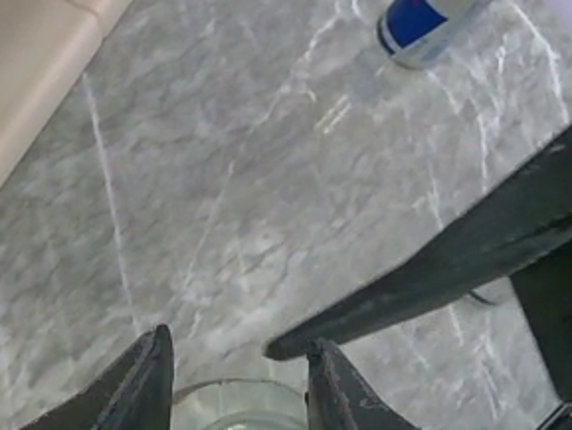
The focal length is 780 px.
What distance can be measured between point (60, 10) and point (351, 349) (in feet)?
0.91

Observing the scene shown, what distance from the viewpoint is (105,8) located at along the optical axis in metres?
0.49

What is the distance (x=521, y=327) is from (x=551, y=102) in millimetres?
200

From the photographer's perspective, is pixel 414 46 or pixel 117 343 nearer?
pixel 117 343

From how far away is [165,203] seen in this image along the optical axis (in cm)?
48.3

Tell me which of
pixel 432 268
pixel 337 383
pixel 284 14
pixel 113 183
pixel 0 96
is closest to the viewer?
pixel 337 383

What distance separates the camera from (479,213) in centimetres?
17.3

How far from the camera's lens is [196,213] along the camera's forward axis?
48.9 centimetres

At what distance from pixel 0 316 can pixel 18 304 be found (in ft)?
0.04

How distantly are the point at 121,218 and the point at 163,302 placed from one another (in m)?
0.06

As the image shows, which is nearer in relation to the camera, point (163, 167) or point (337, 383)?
point (337, 383)

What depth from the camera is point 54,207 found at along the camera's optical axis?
1.498ft

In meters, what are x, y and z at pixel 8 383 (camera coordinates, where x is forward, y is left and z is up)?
(0.412, 0.150, -0.091)

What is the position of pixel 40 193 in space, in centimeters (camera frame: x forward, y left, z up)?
(45.7, 14.5, 1.2)

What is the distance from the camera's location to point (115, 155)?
482 mm

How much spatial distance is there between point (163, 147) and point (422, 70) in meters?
0.22

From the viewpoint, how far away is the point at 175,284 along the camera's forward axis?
0.47 meters

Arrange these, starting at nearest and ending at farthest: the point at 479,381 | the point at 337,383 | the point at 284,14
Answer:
the point at 337,383 < the point at 479,381 < the point at 284,14

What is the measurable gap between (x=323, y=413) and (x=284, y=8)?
0.49m

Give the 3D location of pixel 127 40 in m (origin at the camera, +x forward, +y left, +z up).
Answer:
(0.514, 0.104, 0.114)

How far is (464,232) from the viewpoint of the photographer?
0.17 metres

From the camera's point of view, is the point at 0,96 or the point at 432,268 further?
the point at 0,96

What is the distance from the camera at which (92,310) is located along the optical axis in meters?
0.44
